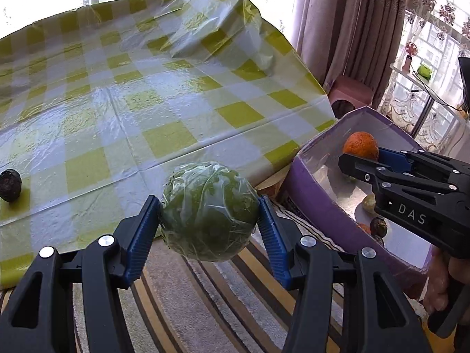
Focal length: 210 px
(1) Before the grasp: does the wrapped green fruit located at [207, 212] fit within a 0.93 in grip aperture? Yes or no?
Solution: no
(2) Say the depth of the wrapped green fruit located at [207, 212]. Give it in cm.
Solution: roughly 9 cm
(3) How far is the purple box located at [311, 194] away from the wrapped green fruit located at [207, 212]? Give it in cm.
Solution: roughly 18 cm
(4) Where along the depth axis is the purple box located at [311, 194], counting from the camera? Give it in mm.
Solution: roughly 222 mm
